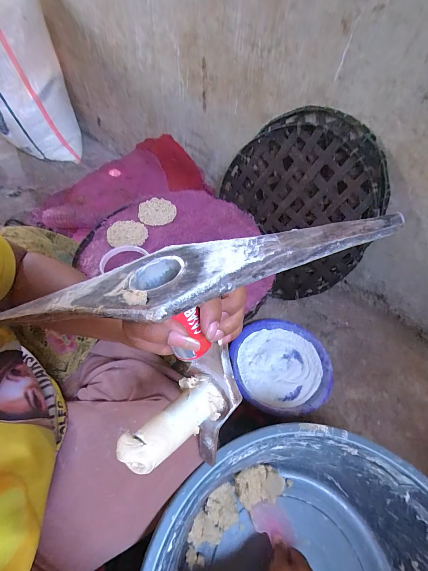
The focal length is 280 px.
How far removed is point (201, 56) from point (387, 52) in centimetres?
38.5

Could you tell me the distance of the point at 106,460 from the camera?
0.33 m

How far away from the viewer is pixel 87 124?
3.663ft

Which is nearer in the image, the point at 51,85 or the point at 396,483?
the point at 396,483

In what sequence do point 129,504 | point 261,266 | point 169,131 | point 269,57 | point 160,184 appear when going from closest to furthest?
point 261,266 → point 129,504 → point 269,57 → point 169,131 → point 160,184

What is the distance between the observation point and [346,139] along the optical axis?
0.56 m

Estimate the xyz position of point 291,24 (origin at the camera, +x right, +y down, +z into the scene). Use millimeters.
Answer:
(132, -439, 553)

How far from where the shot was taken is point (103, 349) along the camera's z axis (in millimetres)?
515

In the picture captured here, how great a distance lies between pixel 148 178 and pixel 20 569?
1.06 metres

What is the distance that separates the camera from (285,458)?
431mm

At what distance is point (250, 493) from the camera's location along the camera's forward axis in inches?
16.78

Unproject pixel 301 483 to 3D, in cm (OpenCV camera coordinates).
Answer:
(15.7, 36.1, 45.7)

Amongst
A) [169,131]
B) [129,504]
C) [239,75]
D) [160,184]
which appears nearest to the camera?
[129,504]

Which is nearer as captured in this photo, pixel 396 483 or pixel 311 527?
pixel 396 483

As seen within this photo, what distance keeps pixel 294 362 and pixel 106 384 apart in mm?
409

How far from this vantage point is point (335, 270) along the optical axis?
663mm

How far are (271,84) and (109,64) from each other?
53.7cm

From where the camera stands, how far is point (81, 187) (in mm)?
980

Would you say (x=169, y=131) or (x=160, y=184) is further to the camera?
(x=160, y=184)

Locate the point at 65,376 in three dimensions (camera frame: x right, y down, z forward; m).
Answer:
(-0.265, 0.167, 0.465)

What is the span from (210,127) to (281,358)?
0.62 metres

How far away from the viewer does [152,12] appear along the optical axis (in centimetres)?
71.0

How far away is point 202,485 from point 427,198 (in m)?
0.61
